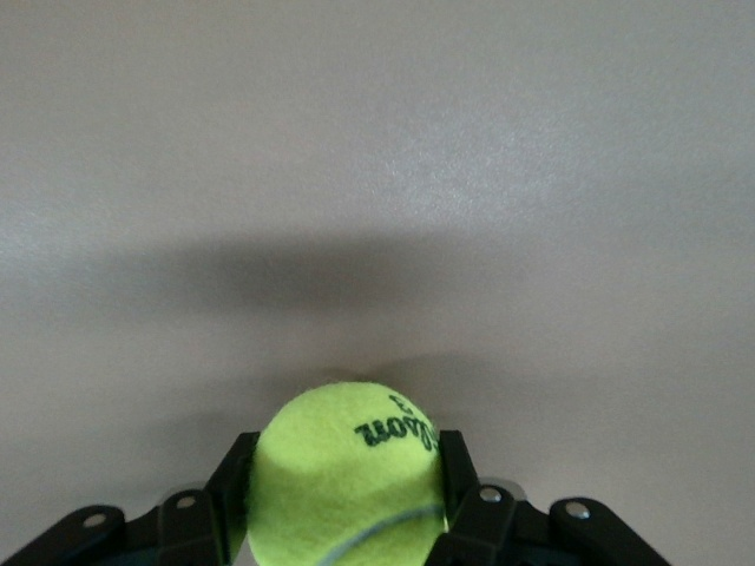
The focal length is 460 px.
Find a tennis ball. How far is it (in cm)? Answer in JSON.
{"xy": [347, 476], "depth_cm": 12.0}
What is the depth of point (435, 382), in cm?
17.7
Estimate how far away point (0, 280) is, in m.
0.17
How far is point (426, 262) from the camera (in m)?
0.17
